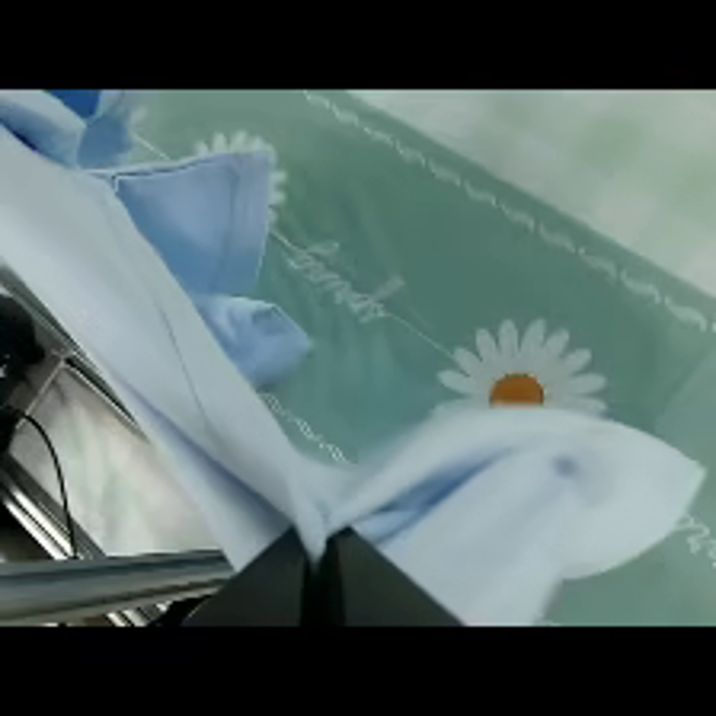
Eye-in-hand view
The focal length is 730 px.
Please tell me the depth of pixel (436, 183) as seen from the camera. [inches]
I'd estimate 23.2 inches.
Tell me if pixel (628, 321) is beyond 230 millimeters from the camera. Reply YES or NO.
YES
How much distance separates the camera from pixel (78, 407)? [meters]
It's roughly 0.681 meters from the lens.
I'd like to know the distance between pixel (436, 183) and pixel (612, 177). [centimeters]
It's about 13.0 centimeters.
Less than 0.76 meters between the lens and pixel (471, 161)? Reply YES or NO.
YES
